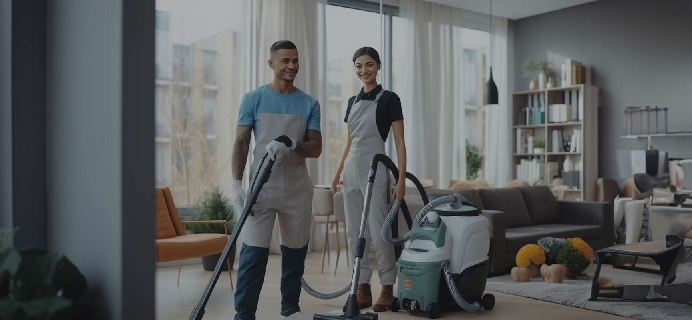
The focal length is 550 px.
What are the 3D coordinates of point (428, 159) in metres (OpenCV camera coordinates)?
(1.11, -0.01, 7.46)

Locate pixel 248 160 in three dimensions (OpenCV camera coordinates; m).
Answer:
(-1.06, 0.00, 6.02)

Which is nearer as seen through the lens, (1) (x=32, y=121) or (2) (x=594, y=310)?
(1) (x=32, y=121)

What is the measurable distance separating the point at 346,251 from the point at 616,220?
313 centimetres

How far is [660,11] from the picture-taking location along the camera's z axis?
257 inches

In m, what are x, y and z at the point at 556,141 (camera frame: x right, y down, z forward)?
(2.90, -0.25, 7.59)

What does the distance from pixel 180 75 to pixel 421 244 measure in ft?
11.2

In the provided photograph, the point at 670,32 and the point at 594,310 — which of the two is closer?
the point at 594,310

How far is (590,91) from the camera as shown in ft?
23.5

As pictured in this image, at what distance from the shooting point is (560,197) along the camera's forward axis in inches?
296

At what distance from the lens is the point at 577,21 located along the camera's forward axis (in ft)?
24.6

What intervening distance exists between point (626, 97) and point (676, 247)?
3.80 m

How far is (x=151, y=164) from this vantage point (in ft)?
4.99

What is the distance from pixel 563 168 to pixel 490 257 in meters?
3.75

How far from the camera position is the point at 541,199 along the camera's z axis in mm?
5750

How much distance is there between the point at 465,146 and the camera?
7.95 metres

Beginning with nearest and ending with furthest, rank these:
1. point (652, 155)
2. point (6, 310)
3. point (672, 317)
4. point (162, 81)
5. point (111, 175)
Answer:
point (6, 310) < point (111, 175) < point (672, 317) < point (162, 81) < point (652, 155)

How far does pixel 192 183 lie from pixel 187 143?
0.41 metres

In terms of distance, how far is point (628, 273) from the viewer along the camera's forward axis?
186 inches

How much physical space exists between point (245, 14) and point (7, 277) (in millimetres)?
5110

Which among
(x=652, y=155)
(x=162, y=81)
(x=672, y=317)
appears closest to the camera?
(x=672, y=317)

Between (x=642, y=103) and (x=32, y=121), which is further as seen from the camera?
(x=642, y=103)

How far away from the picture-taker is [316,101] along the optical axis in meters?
3.00
